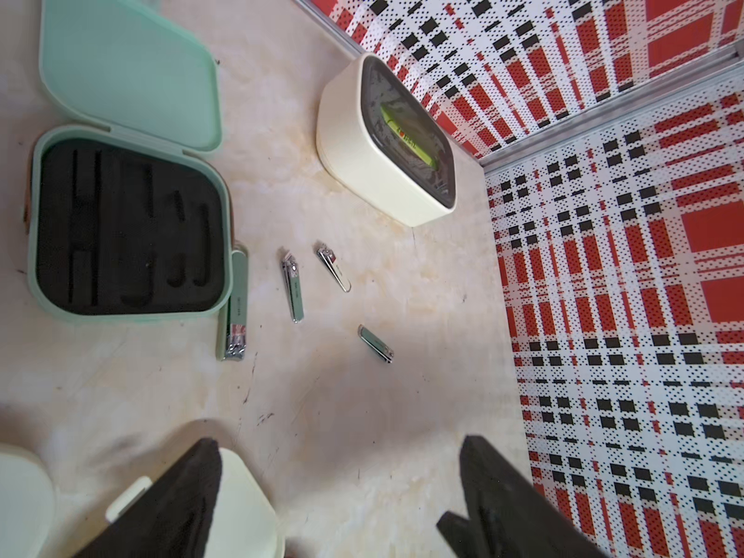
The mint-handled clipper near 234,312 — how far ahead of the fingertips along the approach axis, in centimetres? 12.9 cm or so.
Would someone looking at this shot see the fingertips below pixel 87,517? No.
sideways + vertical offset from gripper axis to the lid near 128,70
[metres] The alignment correction needed for the lid near 128,70 in the end effector's frame is 0.141 m to the left and 0.108 m up.
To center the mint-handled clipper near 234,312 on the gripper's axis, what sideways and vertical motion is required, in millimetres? It's 75 mm to the left and 37 mm down.
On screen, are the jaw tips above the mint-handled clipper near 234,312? No.
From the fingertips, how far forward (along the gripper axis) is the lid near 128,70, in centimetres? About 18.4 cm.
